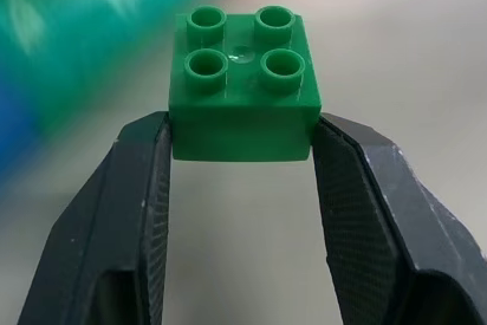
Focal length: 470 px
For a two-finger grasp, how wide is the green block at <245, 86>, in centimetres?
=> 3.2 centimetres
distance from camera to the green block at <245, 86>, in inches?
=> 3.9 inches
